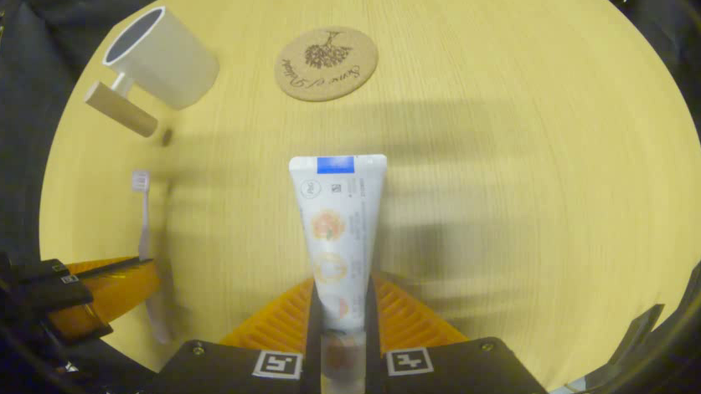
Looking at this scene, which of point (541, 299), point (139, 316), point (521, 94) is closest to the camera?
point (541, 299)

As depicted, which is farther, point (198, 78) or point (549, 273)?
point (198, 78)

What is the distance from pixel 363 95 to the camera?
19.2 cm

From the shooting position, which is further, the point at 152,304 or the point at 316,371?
the point at 152,304

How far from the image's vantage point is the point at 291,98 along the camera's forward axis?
0.202m

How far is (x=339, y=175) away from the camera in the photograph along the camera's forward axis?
0.103 metres

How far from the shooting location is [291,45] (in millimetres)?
214

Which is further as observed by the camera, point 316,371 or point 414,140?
point 414,140

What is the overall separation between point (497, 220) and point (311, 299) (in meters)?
0.127

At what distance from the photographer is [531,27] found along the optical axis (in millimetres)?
179

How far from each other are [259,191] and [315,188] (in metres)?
0.101

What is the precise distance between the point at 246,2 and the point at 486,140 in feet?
1.194

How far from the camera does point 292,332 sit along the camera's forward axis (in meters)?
0.097

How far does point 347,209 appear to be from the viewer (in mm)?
106

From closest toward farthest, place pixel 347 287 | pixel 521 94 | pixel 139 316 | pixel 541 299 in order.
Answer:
pixel 347 287
pixel 541 299
pixel 521 94
pixel 139 316

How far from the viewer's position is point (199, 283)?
0.184m

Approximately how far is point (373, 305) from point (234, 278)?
114mm

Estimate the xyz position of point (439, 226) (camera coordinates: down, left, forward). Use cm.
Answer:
(2.2, -5.6, 16.5)

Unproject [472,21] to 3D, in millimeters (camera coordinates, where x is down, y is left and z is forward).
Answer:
(-193, -125, 192)

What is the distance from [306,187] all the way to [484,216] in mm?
121

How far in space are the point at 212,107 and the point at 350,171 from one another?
0.189 meters

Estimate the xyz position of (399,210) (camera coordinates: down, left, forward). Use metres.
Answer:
(0.010, -0.032, 0.171)

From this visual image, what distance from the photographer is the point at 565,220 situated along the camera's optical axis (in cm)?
14.8
